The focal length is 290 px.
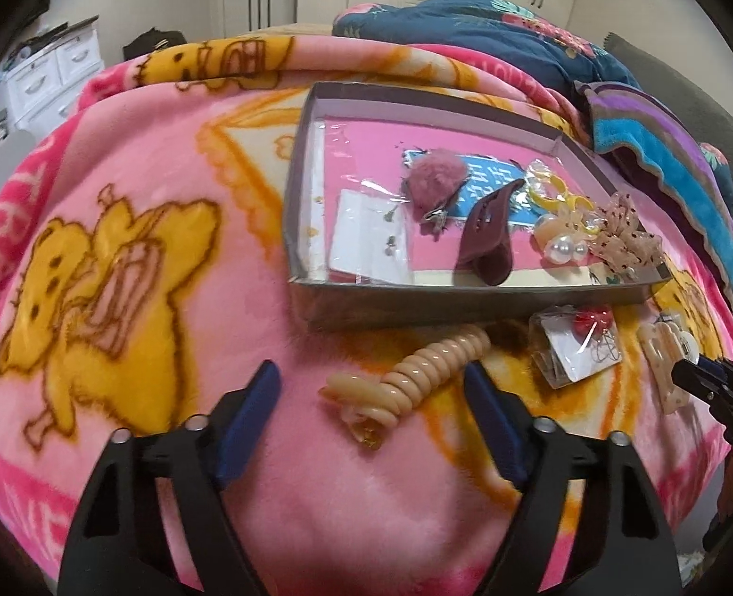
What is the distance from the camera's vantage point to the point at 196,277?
0.452ft

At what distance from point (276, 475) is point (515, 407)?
0.292ft

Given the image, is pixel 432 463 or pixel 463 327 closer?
pixel 432 463

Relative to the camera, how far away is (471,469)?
0.333 feet

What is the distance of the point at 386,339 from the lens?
0.435 feet

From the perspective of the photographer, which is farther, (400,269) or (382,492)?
(400,269)

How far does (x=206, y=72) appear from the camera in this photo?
9.19 inches

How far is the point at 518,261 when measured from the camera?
0.559ft

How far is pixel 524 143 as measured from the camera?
0.276m

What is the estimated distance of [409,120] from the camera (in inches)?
9.99

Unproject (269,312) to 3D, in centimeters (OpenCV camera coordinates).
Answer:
(-4.7, 0.7, 13.5)

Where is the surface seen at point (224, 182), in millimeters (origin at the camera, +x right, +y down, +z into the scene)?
(-101, -82, 177)

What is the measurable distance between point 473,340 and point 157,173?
0.257 meters

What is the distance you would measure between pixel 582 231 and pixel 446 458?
17.0cm

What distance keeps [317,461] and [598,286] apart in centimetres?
16.2

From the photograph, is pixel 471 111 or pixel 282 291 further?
pixel 471 111

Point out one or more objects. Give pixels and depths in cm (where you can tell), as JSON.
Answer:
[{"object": "beige spiral hair tie", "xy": [432, 369]}, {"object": "pink cartoon-bear blanket", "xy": [149, 256], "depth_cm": 14.0}, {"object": "pink pom-pom", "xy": [434, 178], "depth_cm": 16.0}, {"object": "grey tray", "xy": [417, 308], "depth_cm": 11.8}, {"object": "blue card", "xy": [483, 185], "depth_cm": 20.8}, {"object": "dotted mesh bow", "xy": [625, 232]}]

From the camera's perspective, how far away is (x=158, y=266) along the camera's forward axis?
0.451ft
